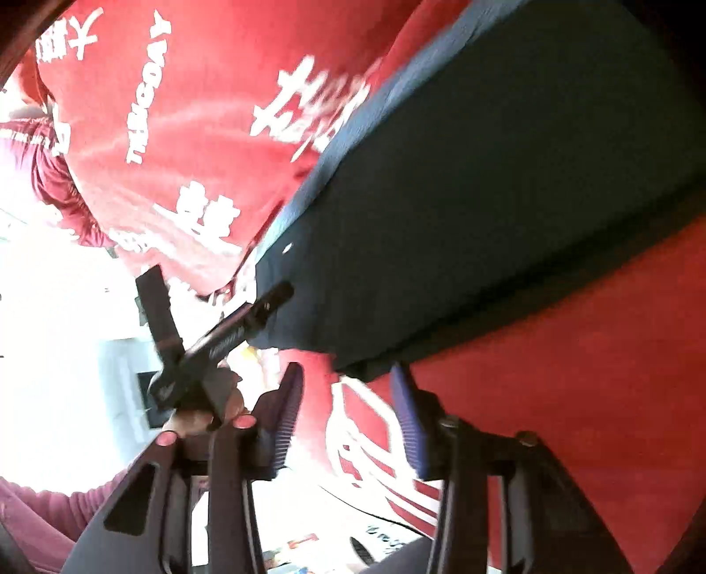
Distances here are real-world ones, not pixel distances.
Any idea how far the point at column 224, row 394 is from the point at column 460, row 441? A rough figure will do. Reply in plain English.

Somewhere around 23cm.

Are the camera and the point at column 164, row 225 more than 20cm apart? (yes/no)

yes

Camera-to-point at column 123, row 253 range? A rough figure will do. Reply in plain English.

Close to 75cm.

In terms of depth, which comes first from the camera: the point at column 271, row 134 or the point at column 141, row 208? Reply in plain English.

I'd say the point at column 271, row 134.

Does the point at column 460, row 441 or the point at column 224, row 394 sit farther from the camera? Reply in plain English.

The point at column 224, row 394 sits farther back.

